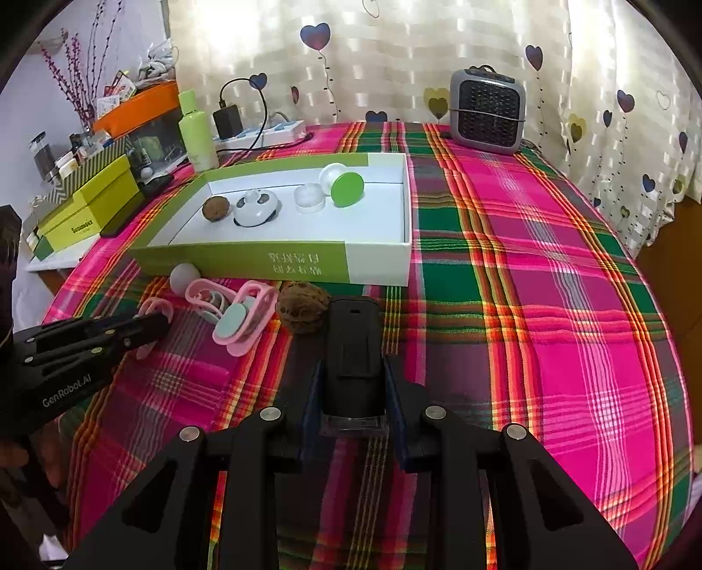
Operator: Estimate the camera's range to pixel (364, 194). Measure in m. Digits only.
Robot: 0.250
Operator: Relative to the camera, is pixel (535, 325) nearer than pixel (434, 75)?
Robot: yes
Operator: Of pixel (527, 131) and pixel (517, 117), which lies nearer to the camera?
Robot: pixel (517, 117)
Operator: dist pixel (517, 117) to pixel (154, 158)? Measure in m. Digits only.
Robot: 0.743
Operator: Find the real distance, not the image one, between pixel (189, 325) and pixel (364, 194). Measure in m. Digits only.
Robot: 0.194
